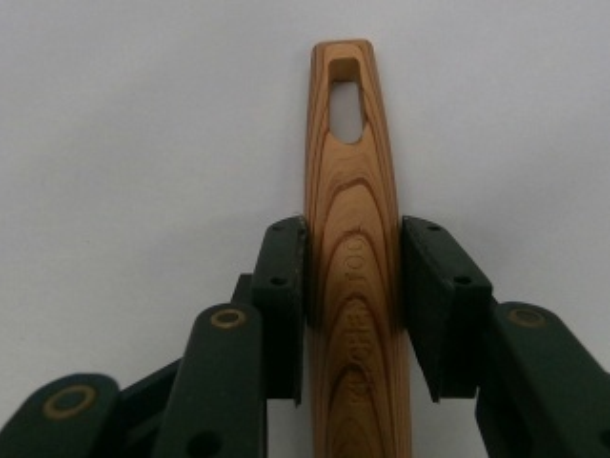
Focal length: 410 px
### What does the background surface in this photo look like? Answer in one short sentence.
It is a plain, pale grey surface with no pattern.

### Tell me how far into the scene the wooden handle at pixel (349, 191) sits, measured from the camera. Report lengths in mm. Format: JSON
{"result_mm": 87}

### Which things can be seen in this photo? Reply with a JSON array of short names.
["wood-grain handle with a hanging hole", "dark gripper jaws", "plain pale grey surface"]

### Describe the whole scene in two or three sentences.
Two dark gripper jaws are positioned on either side of a brown handle with a wood-grain pattern. The handle has a long hole near its top end and faint lettering along its length. Behind it is a plain, pale grey background.

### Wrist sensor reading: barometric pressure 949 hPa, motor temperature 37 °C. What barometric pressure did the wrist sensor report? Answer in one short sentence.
The barometric pressure was 949 hPa.

